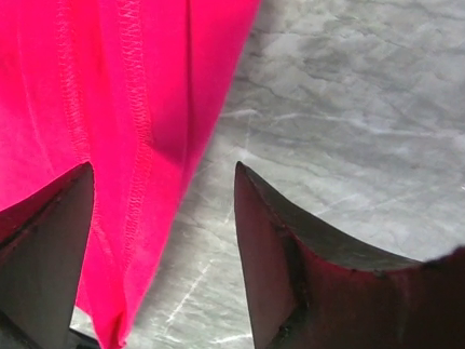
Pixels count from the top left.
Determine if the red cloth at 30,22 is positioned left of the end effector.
yes
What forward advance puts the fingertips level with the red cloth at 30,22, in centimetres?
about 4.5 cm
